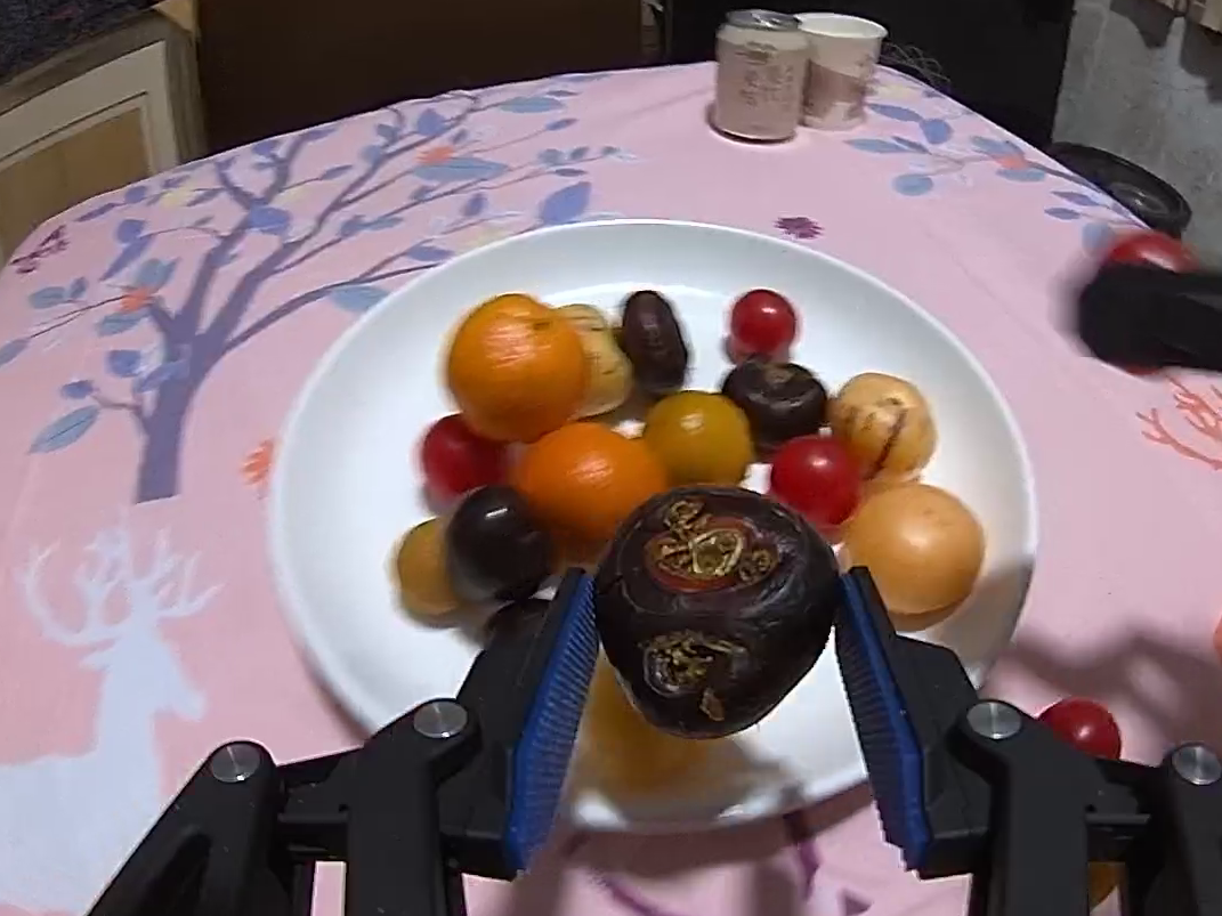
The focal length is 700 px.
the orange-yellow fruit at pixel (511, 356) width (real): 0.042 meters
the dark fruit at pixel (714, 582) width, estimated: 0.041 meters
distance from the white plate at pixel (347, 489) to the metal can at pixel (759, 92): 0.384 meters
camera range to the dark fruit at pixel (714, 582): 0.109 meters
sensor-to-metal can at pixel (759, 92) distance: 0.458 meters
